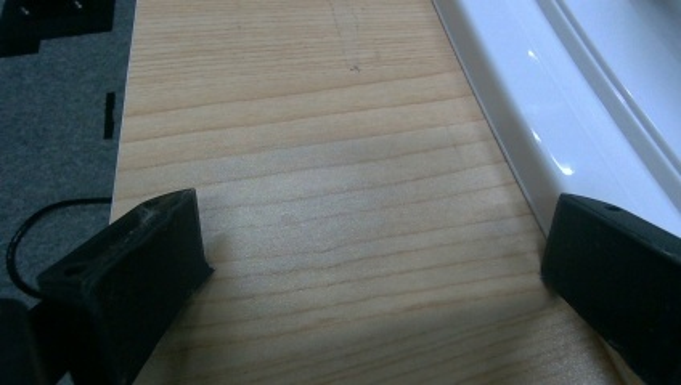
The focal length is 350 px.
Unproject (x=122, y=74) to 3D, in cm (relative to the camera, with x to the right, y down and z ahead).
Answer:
(-57.2, -31.1, 90.9)

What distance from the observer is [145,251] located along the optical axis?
67mm

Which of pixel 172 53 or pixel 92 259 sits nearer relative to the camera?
pixel 92 259

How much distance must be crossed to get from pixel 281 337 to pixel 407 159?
0.216 feet

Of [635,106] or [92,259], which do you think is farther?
[635,106]

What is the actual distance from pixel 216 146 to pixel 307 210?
39mm

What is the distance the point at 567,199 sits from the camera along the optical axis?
7.8 cm

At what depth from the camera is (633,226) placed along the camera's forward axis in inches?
2.59

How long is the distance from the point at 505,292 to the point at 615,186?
1.87 inches

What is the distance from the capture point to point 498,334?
3.66 inches

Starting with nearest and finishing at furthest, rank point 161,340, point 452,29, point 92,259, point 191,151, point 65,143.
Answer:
1. point 92,259
2. point 161,340
3. point 191,151
4. point 452,29
5. point 65,143

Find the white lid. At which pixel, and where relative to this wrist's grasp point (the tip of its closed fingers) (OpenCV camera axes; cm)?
[562, 121], offset (6.2, -3.1, -0.2)

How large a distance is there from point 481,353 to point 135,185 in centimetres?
11.3

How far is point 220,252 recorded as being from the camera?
10.2cm

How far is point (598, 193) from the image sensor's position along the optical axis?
102mm

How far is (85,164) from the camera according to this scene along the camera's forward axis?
802 mm

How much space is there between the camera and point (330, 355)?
0.091 metres

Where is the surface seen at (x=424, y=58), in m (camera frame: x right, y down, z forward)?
(0.032, -0.051, 0.132)
